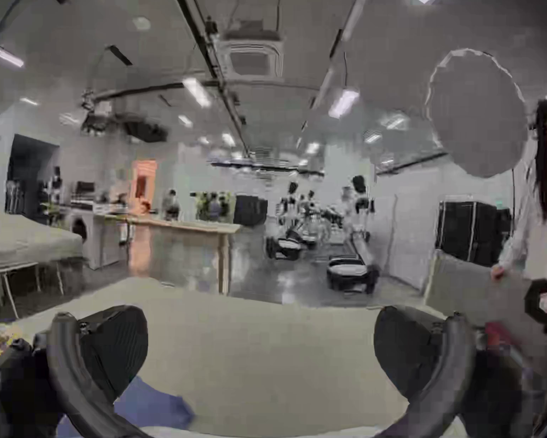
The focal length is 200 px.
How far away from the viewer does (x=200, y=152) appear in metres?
8.040

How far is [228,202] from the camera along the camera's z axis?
25.026 feet

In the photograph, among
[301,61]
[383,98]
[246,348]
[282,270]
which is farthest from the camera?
[383,98]

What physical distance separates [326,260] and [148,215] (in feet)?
11.241

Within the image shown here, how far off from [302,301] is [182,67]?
6.919m

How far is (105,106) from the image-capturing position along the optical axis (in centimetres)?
448.3

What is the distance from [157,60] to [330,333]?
7355 millimetres

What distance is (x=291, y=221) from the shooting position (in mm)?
4029

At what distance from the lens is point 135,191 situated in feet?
21.717

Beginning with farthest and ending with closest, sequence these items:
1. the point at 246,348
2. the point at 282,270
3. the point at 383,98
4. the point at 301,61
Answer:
the point at 383,98 → the point at 301,61 → the point at 282,270 → the point at 246,348

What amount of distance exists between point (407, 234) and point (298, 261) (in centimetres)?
212.6

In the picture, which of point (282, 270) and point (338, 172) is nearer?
point (282, 270)

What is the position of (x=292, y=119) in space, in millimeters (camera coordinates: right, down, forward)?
(820, -4136, 7741)

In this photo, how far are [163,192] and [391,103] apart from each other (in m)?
8.883

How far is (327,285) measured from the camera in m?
2.712

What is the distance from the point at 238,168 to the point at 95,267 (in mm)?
7279

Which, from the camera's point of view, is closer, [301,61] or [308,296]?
[308,296]

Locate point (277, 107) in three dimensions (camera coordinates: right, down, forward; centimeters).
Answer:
(21.8, -434.7, 710.3)

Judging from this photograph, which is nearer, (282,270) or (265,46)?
(265,46)

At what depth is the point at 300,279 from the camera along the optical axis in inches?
116.16

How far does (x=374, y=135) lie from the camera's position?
23.592 ft

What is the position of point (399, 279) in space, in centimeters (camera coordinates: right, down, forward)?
(209.7, 102.1, 283.4)

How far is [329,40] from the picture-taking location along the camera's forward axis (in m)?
3.527
